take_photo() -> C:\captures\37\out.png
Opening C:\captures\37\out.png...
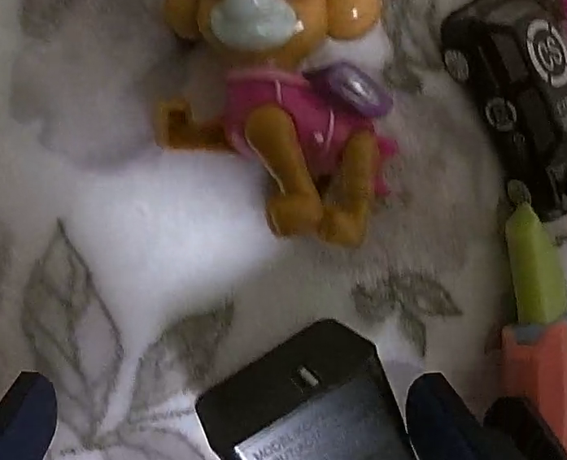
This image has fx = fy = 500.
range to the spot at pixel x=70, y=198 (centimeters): 11
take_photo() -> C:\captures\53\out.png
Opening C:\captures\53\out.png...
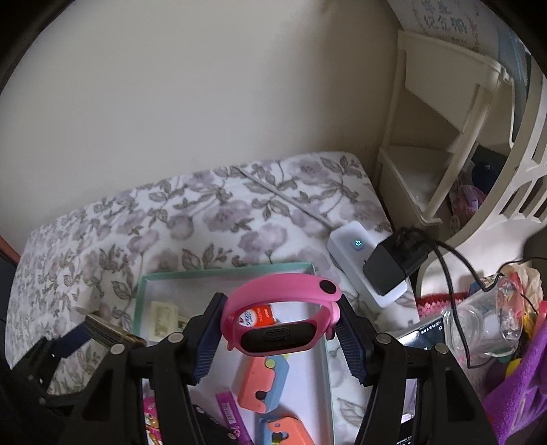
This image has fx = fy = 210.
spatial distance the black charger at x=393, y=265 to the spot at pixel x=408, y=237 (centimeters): 3
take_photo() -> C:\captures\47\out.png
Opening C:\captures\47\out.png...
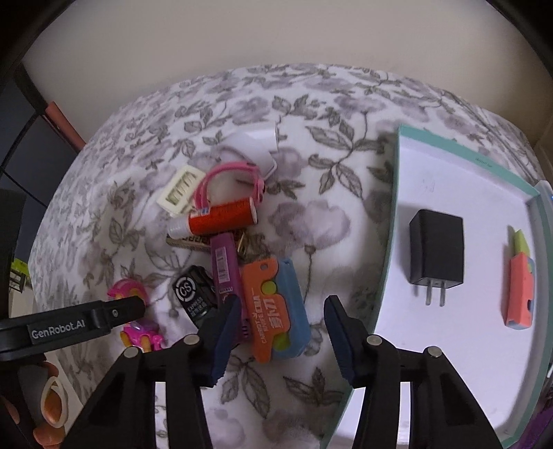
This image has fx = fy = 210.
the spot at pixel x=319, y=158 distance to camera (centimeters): 20
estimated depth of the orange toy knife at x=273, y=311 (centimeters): 13
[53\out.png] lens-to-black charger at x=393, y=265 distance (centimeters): 16
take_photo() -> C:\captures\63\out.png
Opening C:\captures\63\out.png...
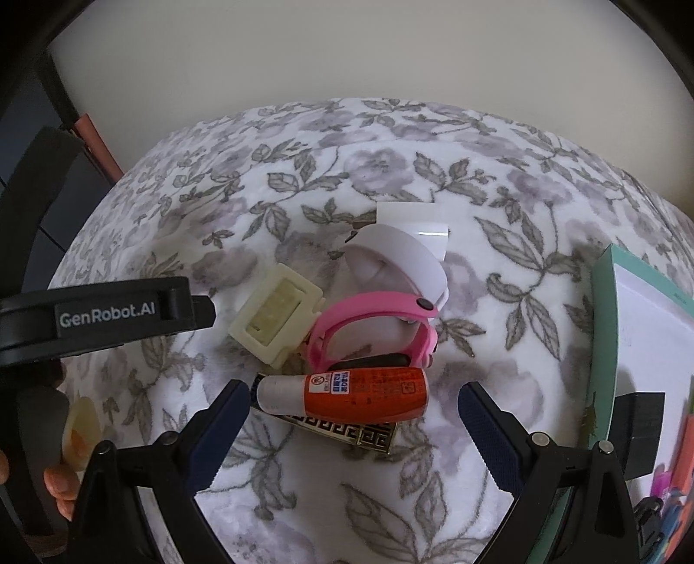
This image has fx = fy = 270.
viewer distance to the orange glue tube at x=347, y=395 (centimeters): 10
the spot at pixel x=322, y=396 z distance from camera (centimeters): 11
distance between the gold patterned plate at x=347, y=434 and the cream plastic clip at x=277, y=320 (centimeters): 7
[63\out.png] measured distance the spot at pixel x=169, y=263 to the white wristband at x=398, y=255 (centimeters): 22
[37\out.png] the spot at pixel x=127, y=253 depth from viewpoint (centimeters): 12
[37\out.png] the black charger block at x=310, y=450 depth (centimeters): 10
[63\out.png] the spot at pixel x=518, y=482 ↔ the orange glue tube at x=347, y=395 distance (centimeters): 7
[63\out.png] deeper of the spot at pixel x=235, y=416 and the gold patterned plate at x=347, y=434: gold patterned plate at x=347, y=434
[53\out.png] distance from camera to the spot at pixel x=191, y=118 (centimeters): 32
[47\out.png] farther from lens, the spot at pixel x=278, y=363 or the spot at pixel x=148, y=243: spot at pixel x=148, y=243
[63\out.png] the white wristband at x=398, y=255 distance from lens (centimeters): 12
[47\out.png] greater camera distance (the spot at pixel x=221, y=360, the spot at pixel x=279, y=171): spot at pixel x=279, y=171
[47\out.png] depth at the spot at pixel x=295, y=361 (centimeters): 13
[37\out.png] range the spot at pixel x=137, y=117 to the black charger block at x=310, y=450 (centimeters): 9
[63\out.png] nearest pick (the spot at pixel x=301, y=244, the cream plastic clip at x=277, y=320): cream plastic clip at x=277, y=320
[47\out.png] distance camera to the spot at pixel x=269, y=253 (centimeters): 17
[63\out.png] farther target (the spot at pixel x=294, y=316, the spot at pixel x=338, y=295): spot at pixel x=338, y=295
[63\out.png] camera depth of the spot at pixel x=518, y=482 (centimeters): 5
